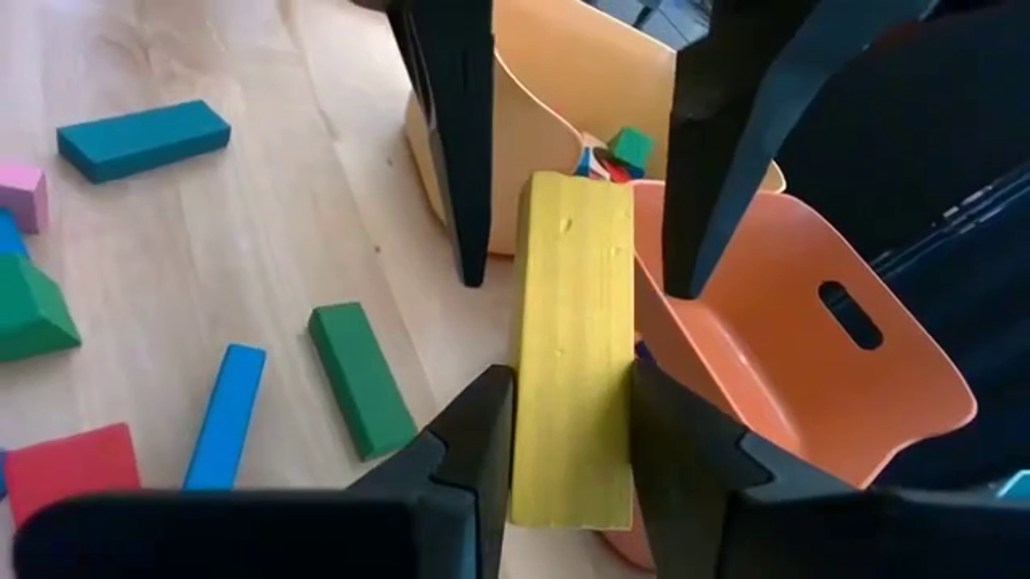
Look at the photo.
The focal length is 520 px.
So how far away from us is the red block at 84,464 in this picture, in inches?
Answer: 6.2 inches.
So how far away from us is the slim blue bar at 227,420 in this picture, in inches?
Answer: 7.4 inches.
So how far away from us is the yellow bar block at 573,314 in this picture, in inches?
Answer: 4.2 inches.
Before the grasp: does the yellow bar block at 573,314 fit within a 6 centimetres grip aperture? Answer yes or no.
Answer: Yes.
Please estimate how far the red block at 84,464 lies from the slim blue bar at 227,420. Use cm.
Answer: 4.1 centimetres.
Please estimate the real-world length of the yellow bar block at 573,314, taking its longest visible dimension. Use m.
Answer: 0.071 metres.
